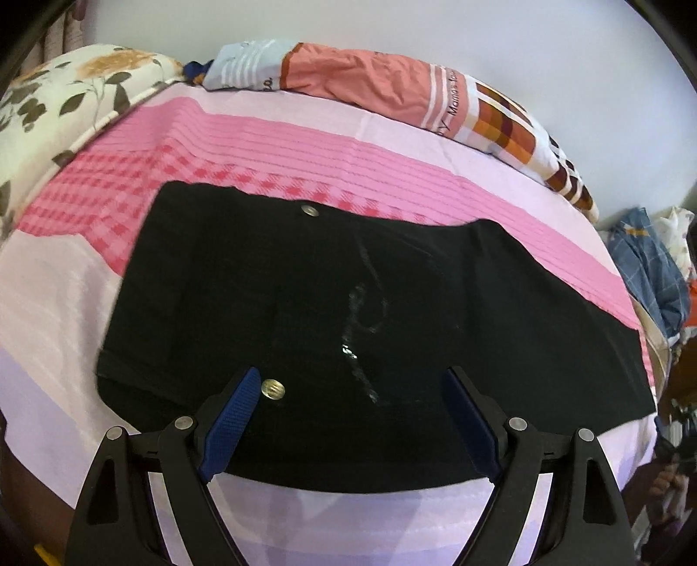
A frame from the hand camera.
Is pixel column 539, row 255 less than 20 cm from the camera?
No

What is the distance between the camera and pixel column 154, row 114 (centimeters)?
Roughly 25.8 cm.

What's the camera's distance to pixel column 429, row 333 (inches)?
Looks like 6.7 in.

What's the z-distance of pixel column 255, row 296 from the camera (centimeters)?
I'd say 13.4 cm.

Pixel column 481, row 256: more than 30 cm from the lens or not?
No

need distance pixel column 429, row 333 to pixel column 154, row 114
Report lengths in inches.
Straight line: 18.6 in.

